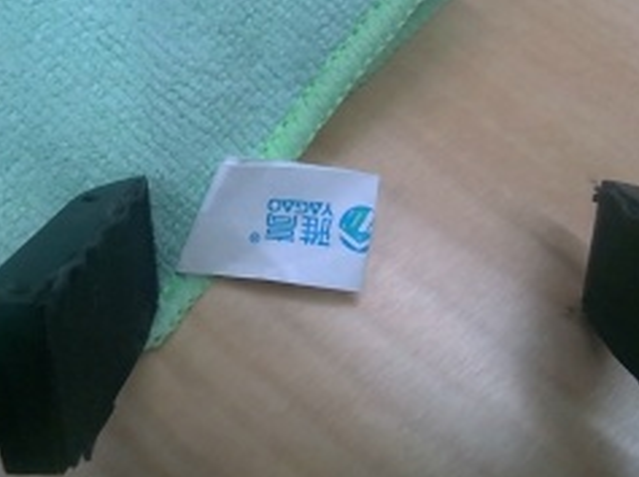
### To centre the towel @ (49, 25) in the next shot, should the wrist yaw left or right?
left

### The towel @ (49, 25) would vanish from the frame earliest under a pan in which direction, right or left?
right

